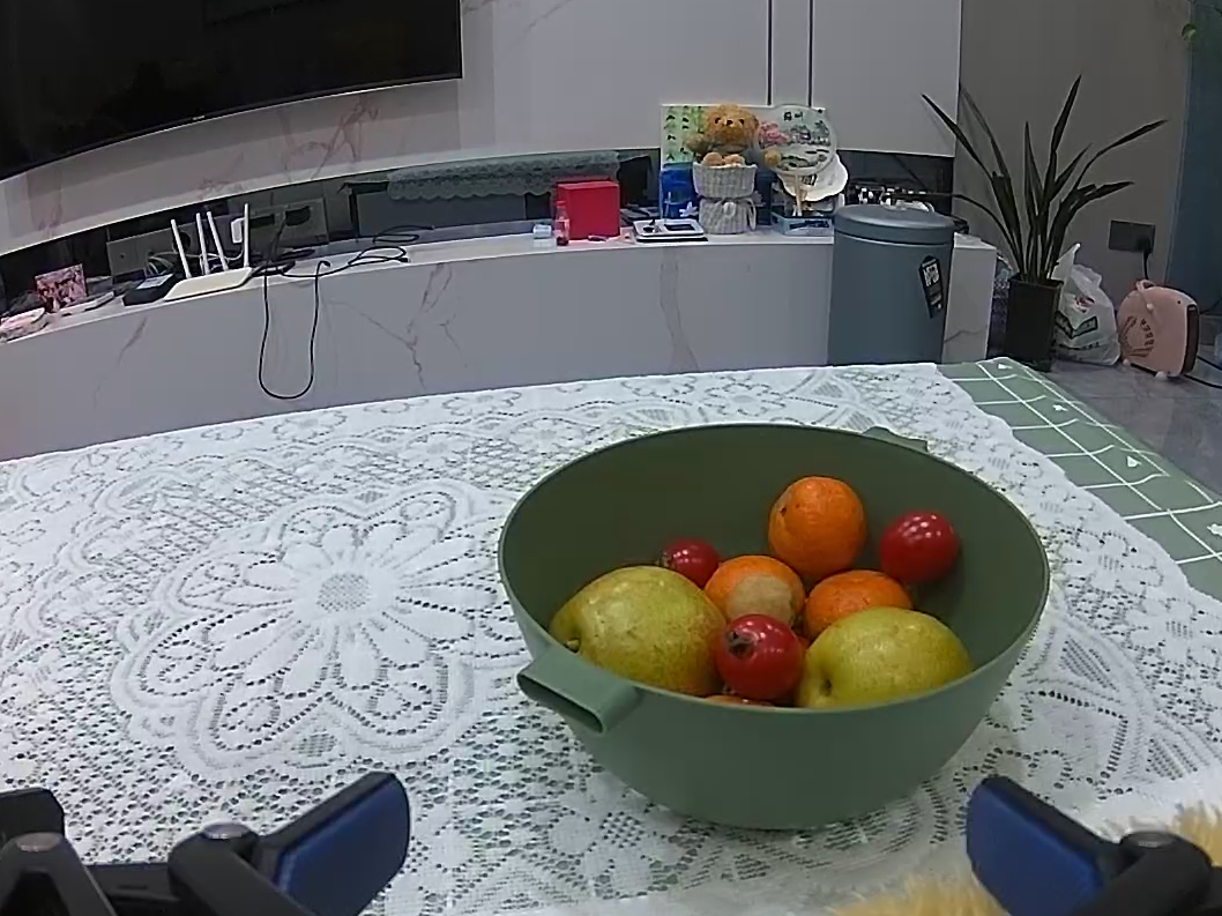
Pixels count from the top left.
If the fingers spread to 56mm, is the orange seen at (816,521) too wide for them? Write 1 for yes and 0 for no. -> 0
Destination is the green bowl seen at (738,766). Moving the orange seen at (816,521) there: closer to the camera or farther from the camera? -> closer
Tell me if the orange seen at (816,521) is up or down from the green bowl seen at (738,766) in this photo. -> up
